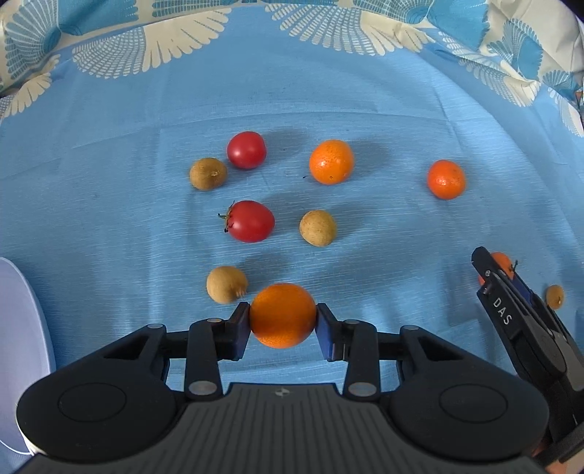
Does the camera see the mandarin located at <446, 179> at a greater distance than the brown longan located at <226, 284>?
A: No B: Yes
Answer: B
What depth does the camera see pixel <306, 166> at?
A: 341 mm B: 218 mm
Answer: B
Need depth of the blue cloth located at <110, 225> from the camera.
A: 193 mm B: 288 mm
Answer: A
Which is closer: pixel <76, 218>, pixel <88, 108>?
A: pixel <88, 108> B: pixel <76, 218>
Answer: B
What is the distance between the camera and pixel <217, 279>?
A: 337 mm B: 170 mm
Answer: B
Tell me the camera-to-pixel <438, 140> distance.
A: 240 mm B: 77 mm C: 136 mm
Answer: A
